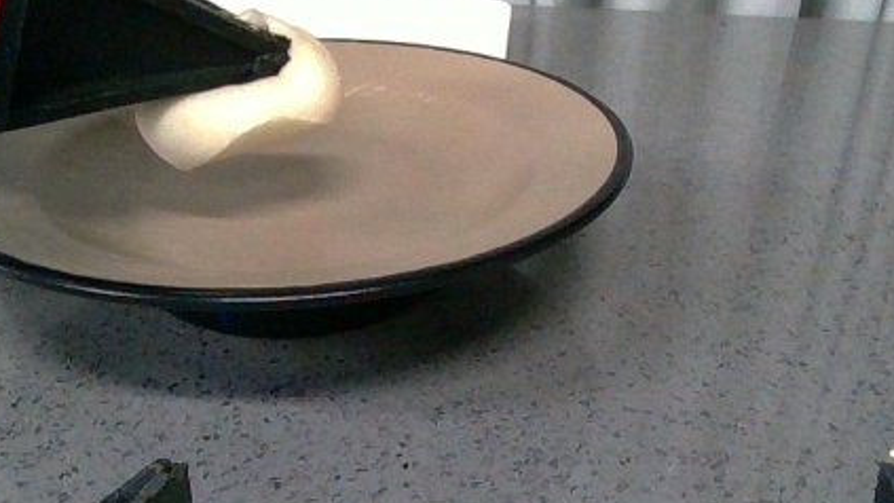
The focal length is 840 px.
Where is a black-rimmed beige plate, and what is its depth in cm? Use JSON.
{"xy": [457, 161], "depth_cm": 32.0}
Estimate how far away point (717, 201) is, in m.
0.360
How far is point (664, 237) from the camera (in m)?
0.328
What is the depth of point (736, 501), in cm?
20.3
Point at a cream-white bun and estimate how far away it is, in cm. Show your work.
Location: (203, 127)
Edge pixels: (174, 164), (315, 40)
Apparent span = sqrt((315 - 174)^2 + (164 - 40)^2) = 188 px
Real span ≈ 6.2 cm
Depth = focal length * real span / apparent span = 840 * 6.2 / 188 = 27.7 cm
